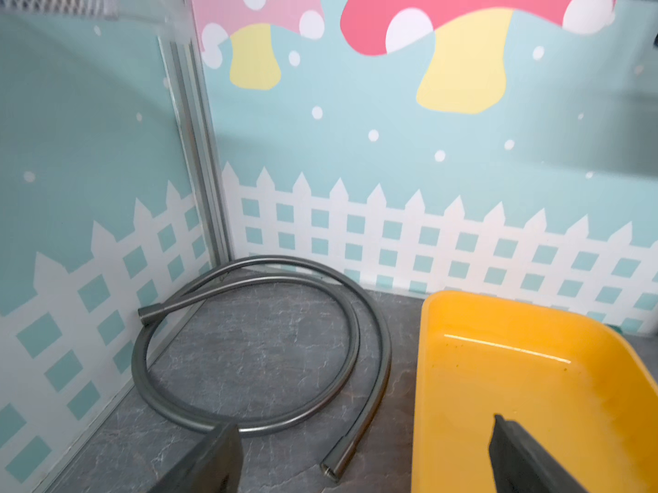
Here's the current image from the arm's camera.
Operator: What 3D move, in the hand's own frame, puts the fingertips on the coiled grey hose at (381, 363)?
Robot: Right by 2.7 cm; down by 18.5 cm; forward by 23.1 cm
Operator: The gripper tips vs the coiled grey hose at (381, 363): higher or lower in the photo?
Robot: Lower
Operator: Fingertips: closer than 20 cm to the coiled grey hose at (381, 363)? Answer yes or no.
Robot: No
